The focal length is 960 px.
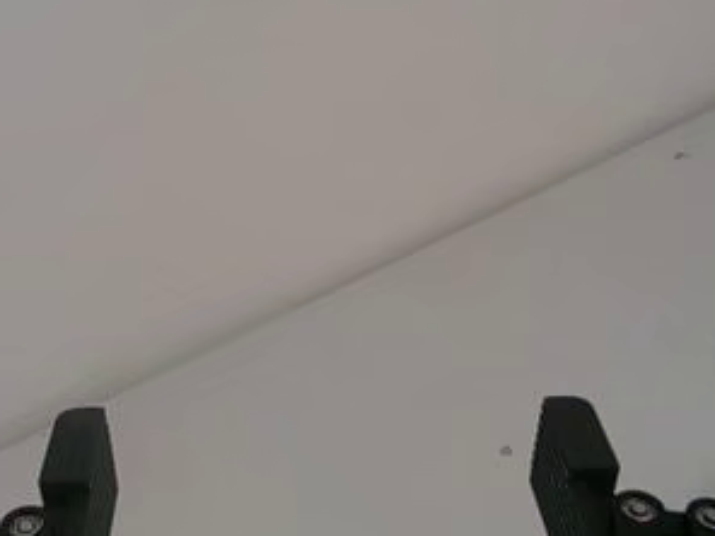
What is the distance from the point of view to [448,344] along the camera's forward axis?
459mm

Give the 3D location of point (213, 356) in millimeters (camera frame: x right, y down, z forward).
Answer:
(-76, 47, 497)

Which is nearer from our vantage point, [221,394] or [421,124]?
[221,394]

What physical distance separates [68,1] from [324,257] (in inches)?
7.48

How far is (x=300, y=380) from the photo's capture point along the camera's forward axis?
45.8 centimetres

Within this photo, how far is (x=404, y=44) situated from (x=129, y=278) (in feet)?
0.610

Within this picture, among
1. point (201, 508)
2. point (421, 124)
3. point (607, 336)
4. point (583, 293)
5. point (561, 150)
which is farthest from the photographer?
point (561, 150)

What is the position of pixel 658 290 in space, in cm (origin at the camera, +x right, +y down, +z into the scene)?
(14.2, 1.2, 46.3)

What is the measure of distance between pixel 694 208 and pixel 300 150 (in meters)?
0.212

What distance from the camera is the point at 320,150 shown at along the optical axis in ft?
1.659

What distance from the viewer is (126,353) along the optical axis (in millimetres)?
488

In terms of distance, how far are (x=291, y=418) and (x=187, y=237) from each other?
0.113 m

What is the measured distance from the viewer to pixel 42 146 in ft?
1.409

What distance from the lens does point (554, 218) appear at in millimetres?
551

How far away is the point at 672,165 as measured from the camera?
1.903ft

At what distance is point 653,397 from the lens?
39.1cm

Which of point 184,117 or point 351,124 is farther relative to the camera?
point 351,124

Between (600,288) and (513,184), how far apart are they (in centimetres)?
12.4

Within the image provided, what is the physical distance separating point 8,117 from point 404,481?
0.232m

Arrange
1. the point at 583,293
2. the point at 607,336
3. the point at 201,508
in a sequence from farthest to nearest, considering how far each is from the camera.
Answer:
the point at 583,293
the point at 607,336
the point at 201,508

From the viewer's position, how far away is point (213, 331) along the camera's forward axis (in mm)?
510

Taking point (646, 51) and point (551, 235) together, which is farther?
point (646, 51)

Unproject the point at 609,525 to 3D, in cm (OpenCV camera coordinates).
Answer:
(3.9, 3.9, 14.5)
